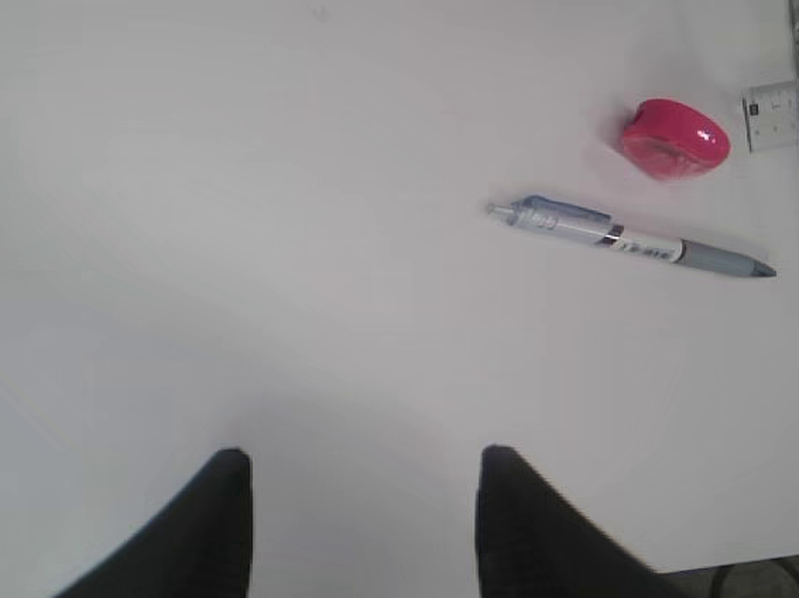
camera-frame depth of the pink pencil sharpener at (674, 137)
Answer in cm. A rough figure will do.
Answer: Approximately 29 cm.
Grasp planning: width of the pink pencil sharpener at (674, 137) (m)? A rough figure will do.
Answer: Approximately 0.04 m.
